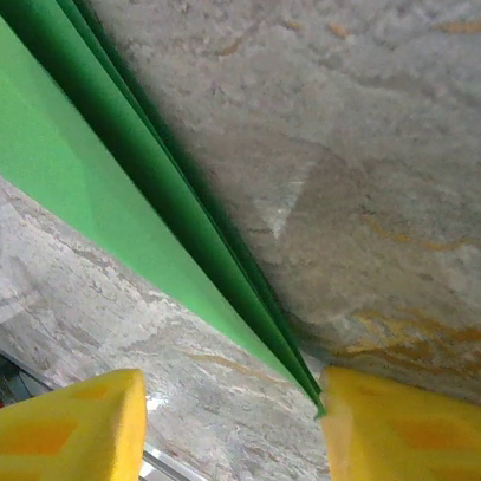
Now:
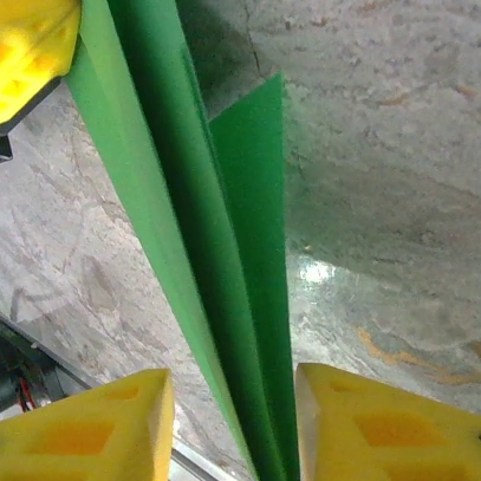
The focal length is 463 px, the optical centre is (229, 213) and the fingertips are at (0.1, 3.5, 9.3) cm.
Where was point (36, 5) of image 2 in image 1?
out of view
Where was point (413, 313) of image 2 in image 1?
[296, 286]
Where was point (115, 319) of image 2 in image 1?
[51, 319]
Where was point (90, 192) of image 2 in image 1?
out of view
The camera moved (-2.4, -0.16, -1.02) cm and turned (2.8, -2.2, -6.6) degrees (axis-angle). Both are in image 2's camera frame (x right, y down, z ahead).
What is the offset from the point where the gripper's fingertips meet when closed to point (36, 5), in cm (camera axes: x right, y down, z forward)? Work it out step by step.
In image 1: out of view, so can't triangulate
Depth: about 12.6 cm
Right of the camera = (x - centre x) * depth / focal length = (36 - 229) * 12.6 / 463 = -5.3 cm
Down from the camera = (y - centre y) * depth / focal length = (5 - 213) * 12.6 / 463 = -5.7 cm
From the fingertips = (right, down, depth) - fingertips = (-5.3, -5.7, 12.6) - (0.1, 3.5, 9.3) = (-5.4, -9.2, 3.3) cm
Between the fingers? no
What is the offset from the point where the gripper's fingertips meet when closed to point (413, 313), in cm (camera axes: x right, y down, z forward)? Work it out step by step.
In image 1: (296, 286)
Lens distortion: small
Corrected for the turn = (296, 286) rotated by (-2.8, 2.2, 6.6) degrees = (305, 318)
Disparity in x = 305 - 413 = -108 px
Pixels from centre = 305 - 229 = 76 px
Depth = (focal length * move right - pixels from centre * move ahead) / disparity = (463 * (-2.4) - 76 * (-1.02)) / (-108) = (-1111.2 - (-77.52)) / (-108) = -1033.68 / (-108) = 9.6 cm
Right of the camera = (x - centre x) * depth / focal length = (413 - 229) * 9.6 / 463 = 3.8 cm
Down from the camera = (y - centre y) * depth / focal length = (313 - 213) * 9.6 / 463 = 2.1 cm
From the fingertips = (right, down, depth) - fingertips = (3.8, 2.1, 9.6) - (0.1, 3.5, 9.3) = (3.7, -1.4, 0.3) cm
Between the fingers? maybe
